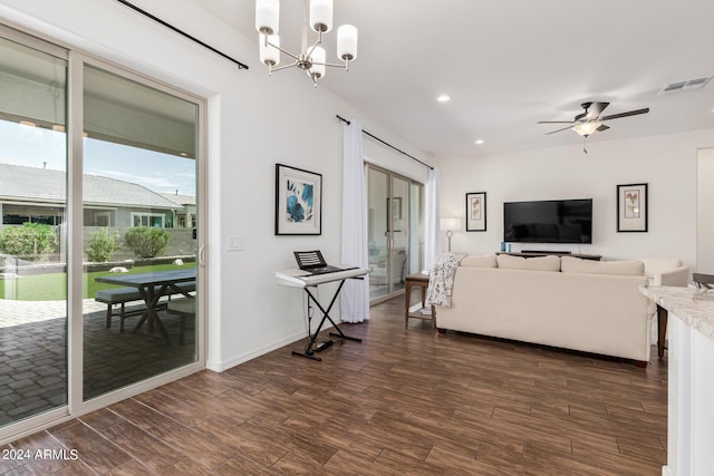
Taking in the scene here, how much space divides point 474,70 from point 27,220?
3.93 m

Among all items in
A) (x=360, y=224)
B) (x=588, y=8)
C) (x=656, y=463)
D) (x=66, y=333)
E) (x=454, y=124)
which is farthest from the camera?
(x=454, y=124)

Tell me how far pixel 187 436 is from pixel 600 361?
3.43m

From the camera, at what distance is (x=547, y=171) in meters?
6.88

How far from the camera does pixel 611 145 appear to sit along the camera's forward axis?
6.35 meters

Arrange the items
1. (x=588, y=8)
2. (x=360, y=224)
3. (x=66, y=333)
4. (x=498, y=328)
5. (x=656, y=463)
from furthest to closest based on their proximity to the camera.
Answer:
(x=360, y=224), (x=498, y=328), (x=588, y=8), (x=66, y=333), (x=656, y=463)

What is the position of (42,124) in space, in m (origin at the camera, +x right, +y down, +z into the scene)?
(-1.85, -0.67, 2.09)

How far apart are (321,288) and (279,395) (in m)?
1.74

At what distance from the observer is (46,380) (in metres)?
2.14

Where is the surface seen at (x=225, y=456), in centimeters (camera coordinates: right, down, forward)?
(-68, 113, 184)

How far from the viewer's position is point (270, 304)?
3.45 m

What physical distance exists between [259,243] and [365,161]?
8.18ft

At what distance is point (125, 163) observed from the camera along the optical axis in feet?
8.16

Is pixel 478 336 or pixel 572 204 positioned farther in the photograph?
pixel 572 204

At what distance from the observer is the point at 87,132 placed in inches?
89.8

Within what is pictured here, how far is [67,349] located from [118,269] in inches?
22.2

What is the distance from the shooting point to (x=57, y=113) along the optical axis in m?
2.15

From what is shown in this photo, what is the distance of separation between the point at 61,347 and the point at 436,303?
326cm

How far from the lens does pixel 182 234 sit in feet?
9.38

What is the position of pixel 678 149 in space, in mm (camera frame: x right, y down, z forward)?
(5338, -1462, 5887)

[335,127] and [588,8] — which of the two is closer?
[588,8]

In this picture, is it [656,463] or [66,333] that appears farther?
[66,333]

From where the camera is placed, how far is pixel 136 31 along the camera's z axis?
2.33m
